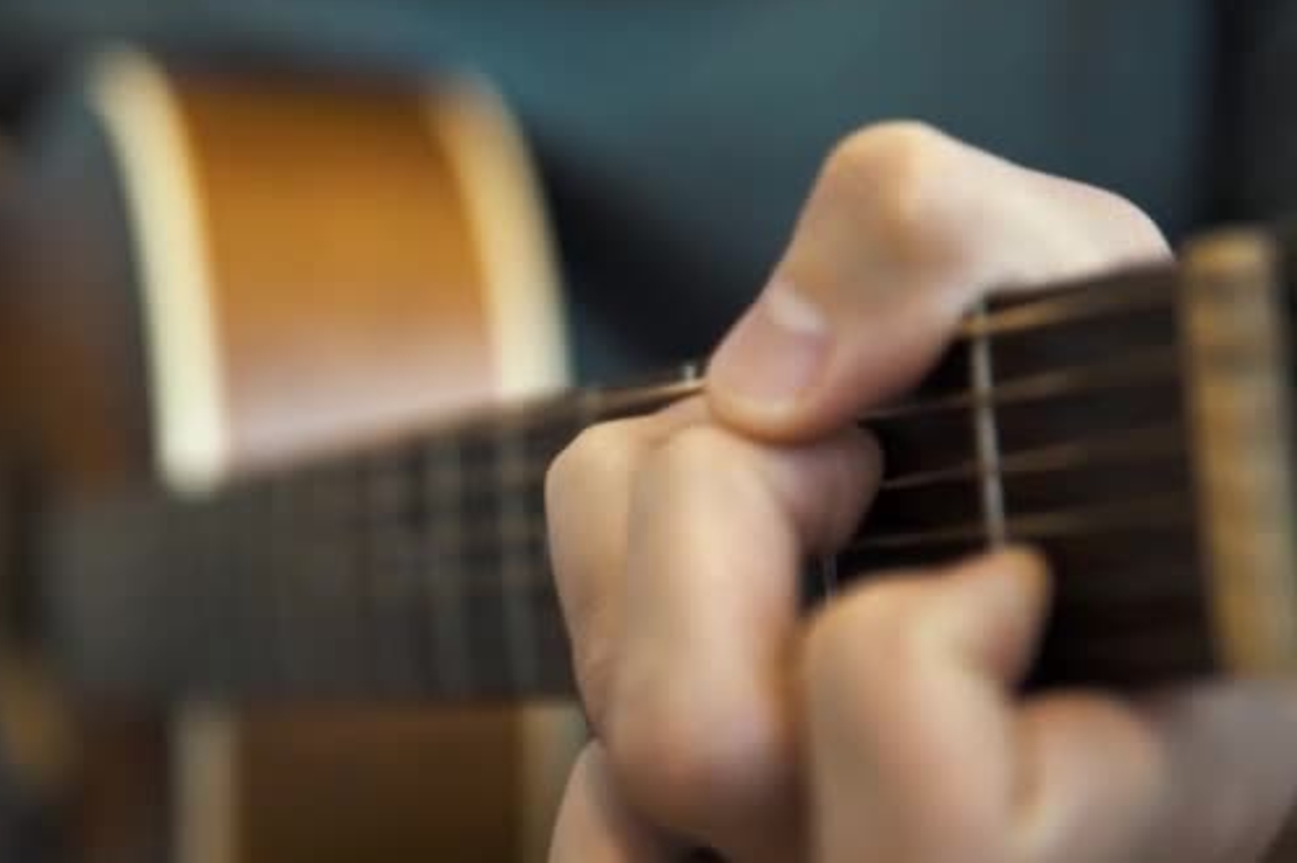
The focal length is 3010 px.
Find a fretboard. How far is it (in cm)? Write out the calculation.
Position in the image: (482, 563)
Edges: (53, 605), (1183, 448)
Apparent span = √((1183 − 53)² + (605 − 448)²) = 1141 px
Physical span ≈ 18.0 cm
Depth = focal length × physical span ÷ apparent span = 3010 × 18.0 ÷ 1141 = 47.5 cm
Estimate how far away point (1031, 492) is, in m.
0.34
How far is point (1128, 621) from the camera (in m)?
0.33
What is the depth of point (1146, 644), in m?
0.32
